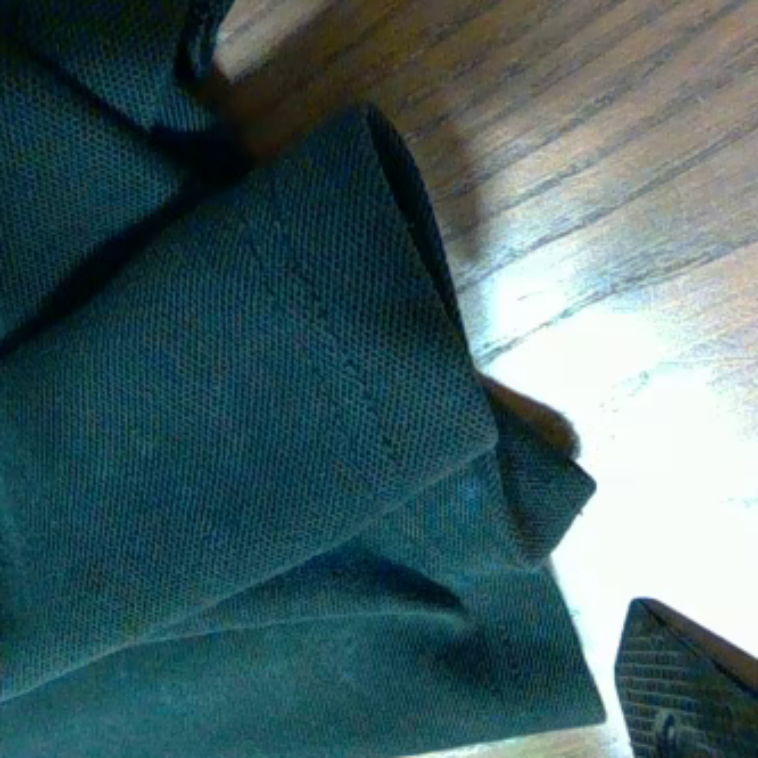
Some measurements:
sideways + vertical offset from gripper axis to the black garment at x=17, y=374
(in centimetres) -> 4.6 centimetres left, 2.5 centimetres up.
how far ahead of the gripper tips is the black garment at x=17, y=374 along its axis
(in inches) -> About 1.4 inches.
